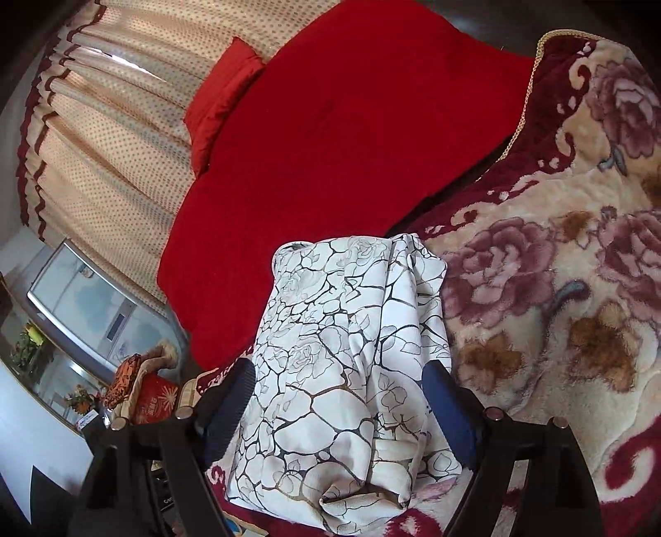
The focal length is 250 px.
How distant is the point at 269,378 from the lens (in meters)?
0.238

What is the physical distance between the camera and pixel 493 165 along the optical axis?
12.28 inches

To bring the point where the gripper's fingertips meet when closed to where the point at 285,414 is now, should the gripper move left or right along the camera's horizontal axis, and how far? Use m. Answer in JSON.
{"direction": "left", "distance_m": 0.040}

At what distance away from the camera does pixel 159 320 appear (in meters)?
1.377

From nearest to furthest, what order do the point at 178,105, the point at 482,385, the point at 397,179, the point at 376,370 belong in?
the point at 482,385 < the point at 376,370 < the point at 397,179 < the point at 178,105

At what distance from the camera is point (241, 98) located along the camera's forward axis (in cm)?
49.4

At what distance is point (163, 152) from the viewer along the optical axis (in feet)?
2.563

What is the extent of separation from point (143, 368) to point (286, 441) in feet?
3.659

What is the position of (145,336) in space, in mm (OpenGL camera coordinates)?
(-1195, -282, -1262)

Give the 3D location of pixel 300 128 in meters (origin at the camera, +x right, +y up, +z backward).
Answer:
(-0.075, 0.353, -0.468)

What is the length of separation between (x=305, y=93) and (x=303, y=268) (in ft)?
1.366

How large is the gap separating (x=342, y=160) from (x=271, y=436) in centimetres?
46.0

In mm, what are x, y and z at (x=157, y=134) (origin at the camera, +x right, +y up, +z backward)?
(-744, 657, -720)

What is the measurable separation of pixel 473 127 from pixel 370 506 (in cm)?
49.5

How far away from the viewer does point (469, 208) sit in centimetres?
29.9

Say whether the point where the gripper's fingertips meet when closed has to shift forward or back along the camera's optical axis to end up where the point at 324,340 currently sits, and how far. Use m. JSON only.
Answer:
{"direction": "forward", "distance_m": 0.086}

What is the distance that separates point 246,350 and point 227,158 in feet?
1.773

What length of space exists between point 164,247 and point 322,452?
4.428 ft

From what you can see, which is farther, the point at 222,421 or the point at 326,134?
the point at 326,134

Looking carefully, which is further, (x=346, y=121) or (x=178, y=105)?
(x=178, y=105)

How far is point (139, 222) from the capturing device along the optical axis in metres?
0.990

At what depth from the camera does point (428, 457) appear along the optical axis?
15.8cm

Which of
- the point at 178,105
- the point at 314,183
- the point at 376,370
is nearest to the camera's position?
the point at 376,370

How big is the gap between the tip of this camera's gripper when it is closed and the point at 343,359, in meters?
0.064

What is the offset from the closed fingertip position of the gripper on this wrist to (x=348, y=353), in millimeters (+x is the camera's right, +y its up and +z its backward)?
(9, -12, -65)

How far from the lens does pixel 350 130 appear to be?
1.370ft
